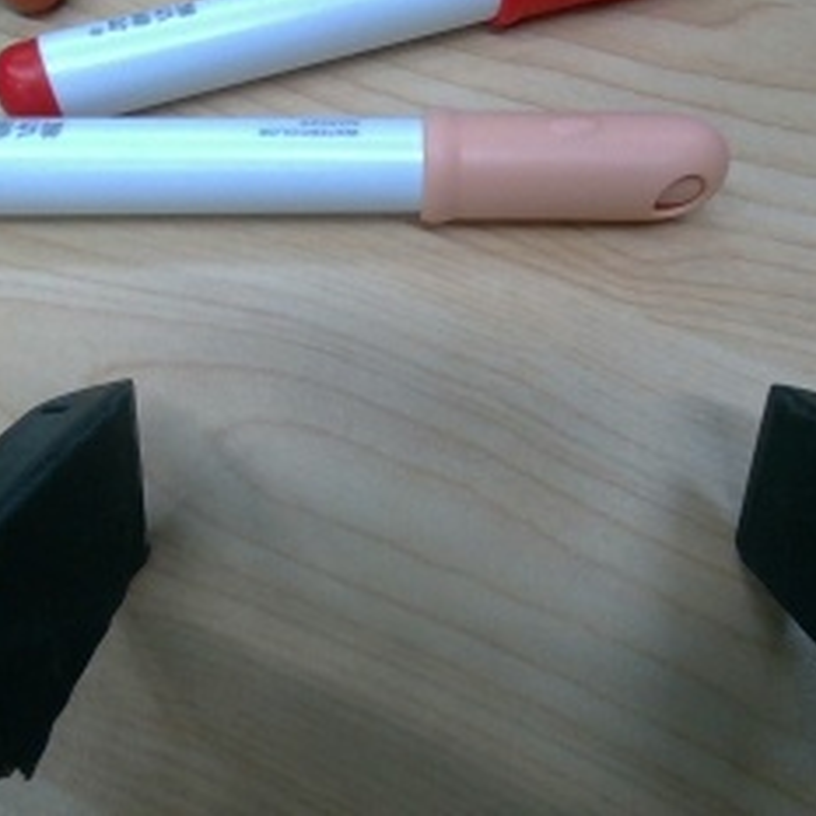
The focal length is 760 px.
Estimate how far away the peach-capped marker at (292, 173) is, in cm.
11.7
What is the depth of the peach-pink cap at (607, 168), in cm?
11.5
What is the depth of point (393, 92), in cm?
14.1
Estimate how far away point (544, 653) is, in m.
0.096
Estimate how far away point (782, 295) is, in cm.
12.0
